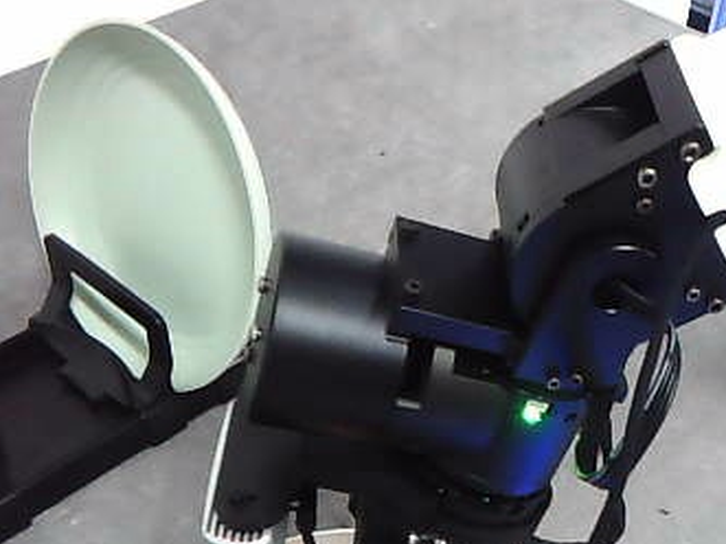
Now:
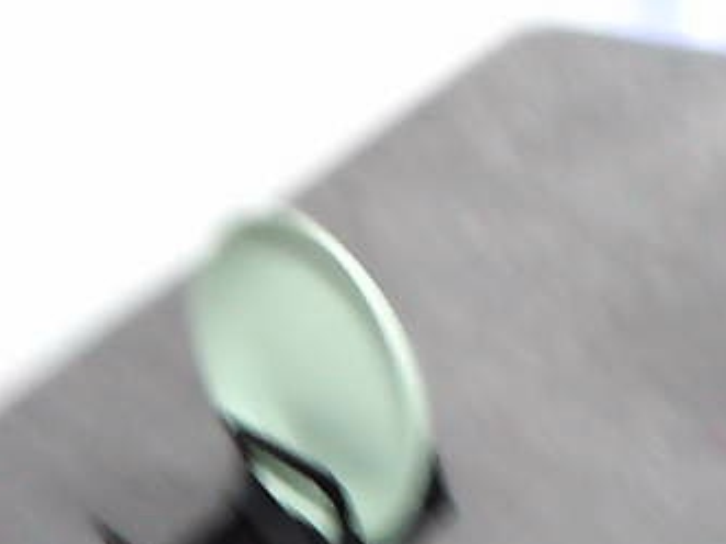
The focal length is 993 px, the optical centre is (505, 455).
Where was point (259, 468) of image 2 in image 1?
[73, 288]
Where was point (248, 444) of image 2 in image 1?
[60, 263]
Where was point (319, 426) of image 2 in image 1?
[148, 257]
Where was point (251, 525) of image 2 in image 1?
[52, 346]
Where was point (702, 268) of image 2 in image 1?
hidden
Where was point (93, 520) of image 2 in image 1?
out of view
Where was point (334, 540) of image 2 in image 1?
[143, 377]
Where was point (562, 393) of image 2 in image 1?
hidden
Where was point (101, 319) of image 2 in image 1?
out of view
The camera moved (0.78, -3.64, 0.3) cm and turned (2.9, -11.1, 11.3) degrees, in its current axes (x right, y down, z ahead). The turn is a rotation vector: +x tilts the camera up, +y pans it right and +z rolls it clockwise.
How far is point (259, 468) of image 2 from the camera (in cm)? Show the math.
In image 1: (73, 288)
Lens distortion: small
Without the rotation = (73, 288) rotated by (-2.9, 11.1, -11.3) degrees = (270, 412)
Parallax in y = 412 − 468 = -56 px
Pixels from centre = 412 − 455 = -43 px
Depth = (focal length × move down − pixels from centre × move ahead) ÷ parallax = (993 × (-3.64) − (-43) × 0.3) ÷ (-56) = (-3614.52 − (-12.9)) ÷ (-56) = -3601.62 ÷ (-56) = 64.3 cm
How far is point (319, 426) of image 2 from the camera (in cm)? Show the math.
In image 1: (148, 257)
Lens distortion: small
Without the rotation = (148, 257) rotated by (-2.9, 11.1, -11.3) degrees = (329, 368)
Parallax in y = 368 − 426 = -58 px
Pixels from centre = 368 − 455 = -87 px
Depth = (focal length × move down − pixels from centre × move ahead) ÷ parallax = (993 × (-3.64) − (-87) × 0.3) ÷ (-58) = (-3614.52 − (-26.1)) ÷ (-58) = -3588.42 ÷ (-58) = 61.9 cm
